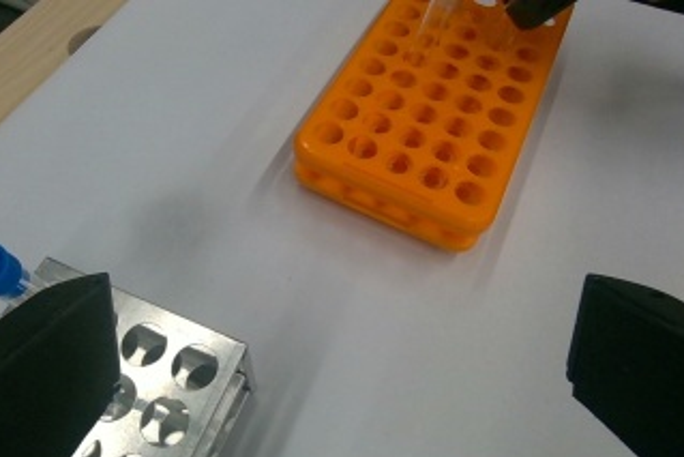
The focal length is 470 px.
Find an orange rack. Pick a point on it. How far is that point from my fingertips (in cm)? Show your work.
Where the fingertips would meet: at (340, 288), depth: about 11.4 cm
Orange rack: at (412, 134), depth: about 28.9 cm
Ahead = object depth - fingertip depth = 28.9 - 11.4 = 17.5 cm
Right of the fingertips: about 6.0 cm
Down from the fingertips: about -8.4 cm
Total distance = sqrt(ahead^2 + right^2 + down^2) = sqrt(17.5^2 + 6.0^2 + (-8.4)^2) = 20.3 cm
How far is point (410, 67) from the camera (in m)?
0.310
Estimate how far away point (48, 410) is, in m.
0.069
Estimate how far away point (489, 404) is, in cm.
25.8
